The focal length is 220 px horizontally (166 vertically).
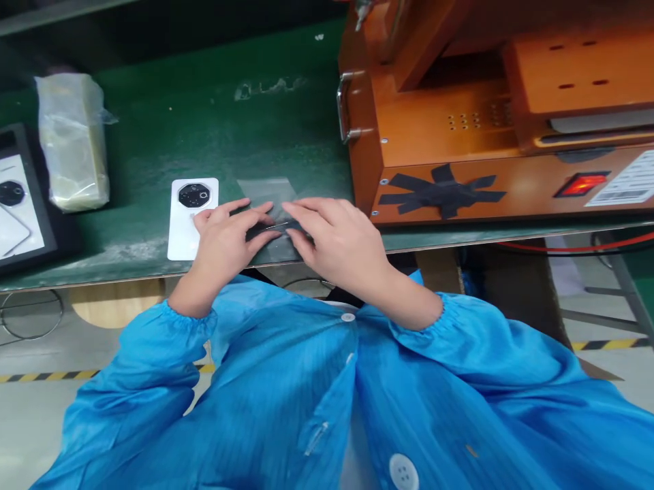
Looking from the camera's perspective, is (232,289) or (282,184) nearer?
(282,184)

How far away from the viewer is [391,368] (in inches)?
9.58

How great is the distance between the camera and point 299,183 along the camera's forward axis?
0.321m

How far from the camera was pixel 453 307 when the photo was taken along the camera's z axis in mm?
269

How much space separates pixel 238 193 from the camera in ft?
1.003

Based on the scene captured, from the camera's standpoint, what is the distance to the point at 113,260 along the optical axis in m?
0.260

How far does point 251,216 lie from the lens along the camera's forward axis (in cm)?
24.9

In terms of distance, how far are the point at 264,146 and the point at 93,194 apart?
0.264 meters

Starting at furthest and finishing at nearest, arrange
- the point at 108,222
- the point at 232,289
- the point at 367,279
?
the point at 232,289 > the point at 108,222 > the point at 367,279

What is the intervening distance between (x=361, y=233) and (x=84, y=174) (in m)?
0.380

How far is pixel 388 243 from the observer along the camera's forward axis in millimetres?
335

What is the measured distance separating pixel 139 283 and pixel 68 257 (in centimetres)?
33.4

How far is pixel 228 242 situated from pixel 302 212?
9.3 centimetres

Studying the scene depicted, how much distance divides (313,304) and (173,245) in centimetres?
27.1

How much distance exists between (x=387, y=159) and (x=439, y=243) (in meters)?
0.179

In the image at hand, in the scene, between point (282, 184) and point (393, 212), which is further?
point (282, 184)

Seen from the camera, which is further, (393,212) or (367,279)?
(393,212)

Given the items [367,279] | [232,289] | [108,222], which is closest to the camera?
[367,279]

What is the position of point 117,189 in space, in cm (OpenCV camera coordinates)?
(-32.7, -12.0, 27.6)

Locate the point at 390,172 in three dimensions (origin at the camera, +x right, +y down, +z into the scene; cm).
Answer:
(5.6, -9.2, 23.4)

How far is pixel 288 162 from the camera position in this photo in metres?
0.325

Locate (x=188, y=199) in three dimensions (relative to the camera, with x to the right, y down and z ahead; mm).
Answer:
(-205, -93, 290)

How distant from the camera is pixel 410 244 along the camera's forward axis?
13.37 inches
